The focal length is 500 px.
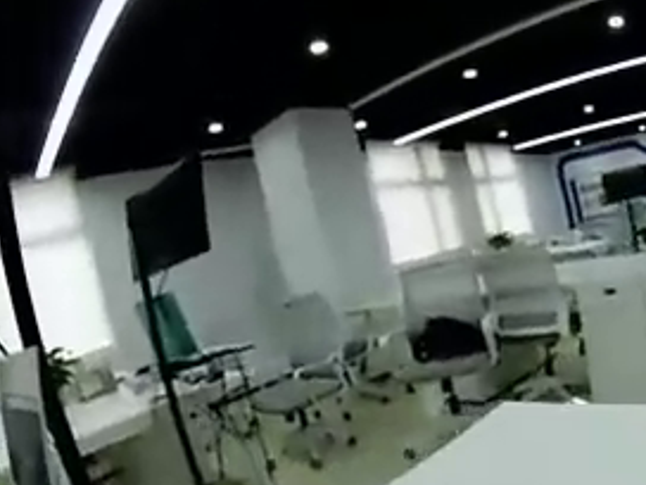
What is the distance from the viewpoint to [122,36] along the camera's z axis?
119.10 inches

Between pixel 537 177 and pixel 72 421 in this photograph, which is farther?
pixel 537 177

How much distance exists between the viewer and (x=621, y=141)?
5432 mm

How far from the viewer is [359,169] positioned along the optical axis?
4.806 meters

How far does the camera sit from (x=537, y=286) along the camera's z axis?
256.0cm

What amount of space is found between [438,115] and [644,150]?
263.3 cm

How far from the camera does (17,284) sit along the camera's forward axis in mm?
672

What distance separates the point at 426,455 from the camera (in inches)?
98.08

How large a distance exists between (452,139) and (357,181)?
198.6cm

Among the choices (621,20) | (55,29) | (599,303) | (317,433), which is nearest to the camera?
(599,303)

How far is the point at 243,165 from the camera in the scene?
17.802 ft

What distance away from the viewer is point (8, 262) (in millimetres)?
672

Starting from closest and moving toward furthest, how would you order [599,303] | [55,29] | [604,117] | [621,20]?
1. [599,303]
2. [55,29]
3. [621,20]
4. [604,117]

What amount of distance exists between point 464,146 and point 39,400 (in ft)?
20.156

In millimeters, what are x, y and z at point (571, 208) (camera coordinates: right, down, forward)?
(3065, -539, 5762)

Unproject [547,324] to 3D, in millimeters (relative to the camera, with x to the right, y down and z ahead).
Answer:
(1203, 410, 2481)

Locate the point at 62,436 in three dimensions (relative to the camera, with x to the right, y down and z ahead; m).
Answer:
(-0.404, 0.269, 0.647)

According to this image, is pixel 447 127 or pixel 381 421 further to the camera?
pixel 447 127

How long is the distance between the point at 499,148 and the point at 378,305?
10.520 ft

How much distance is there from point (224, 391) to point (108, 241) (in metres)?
2.954

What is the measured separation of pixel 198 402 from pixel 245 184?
356.7 centimetres

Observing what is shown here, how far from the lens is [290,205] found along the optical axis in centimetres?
459.7

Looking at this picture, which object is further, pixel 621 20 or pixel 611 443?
pixel 621 20
